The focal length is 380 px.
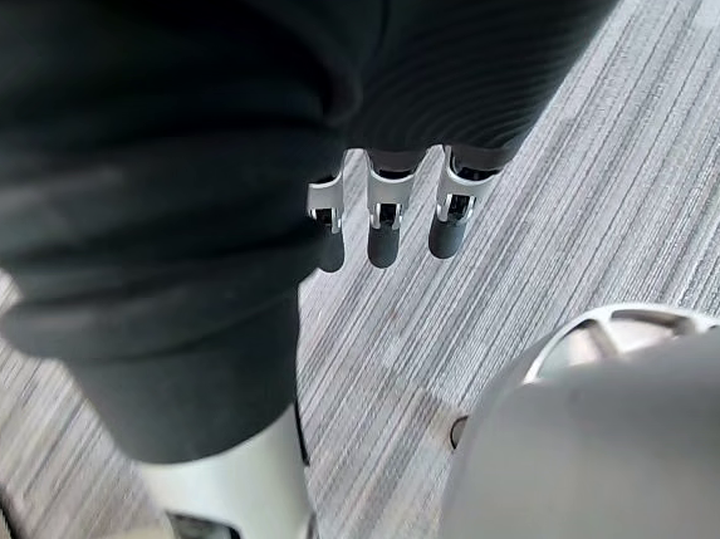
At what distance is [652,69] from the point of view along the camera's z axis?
0.603 m

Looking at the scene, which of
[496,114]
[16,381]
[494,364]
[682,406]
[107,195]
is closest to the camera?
[107,195]

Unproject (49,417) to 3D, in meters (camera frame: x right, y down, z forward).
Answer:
(-0.631, 0.301, 0.739)

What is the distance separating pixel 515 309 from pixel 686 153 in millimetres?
325

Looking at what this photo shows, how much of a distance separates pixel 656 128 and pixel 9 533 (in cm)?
131.8

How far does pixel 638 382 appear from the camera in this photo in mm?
134

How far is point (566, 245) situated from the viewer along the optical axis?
1.831 ft

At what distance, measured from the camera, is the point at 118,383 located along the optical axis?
0.176 ft

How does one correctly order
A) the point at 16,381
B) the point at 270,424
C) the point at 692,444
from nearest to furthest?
the point at 270,424 < the point at 692,444 < the point at 16,381

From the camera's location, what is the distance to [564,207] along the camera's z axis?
1.890 ft

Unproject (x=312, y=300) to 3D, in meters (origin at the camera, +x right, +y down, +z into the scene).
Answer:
(-0.082, 0.054, 0.645)

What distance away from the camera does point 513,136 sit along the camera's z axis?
0.328 feet

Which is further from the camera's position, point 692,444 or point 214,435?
point 692,444

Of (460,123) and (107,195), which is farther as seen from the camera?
(460,123)

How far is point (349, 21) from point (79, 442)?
91.4cm

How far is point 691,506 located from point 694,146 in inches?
23.84

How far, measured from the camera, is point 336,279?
64.4 cm

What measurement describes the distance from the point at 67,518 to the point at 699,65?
129.4 cm

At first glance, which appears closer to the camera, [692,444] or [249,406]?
[249,406]

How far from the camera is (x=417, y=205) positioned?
0.646 m

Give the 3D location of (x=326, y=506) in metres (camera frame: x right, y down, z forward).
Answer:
(-0.050, 0.348, 0.535)

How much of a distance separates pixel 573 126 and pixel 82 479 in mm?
1048

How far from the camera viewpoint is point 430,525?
49.0 cm
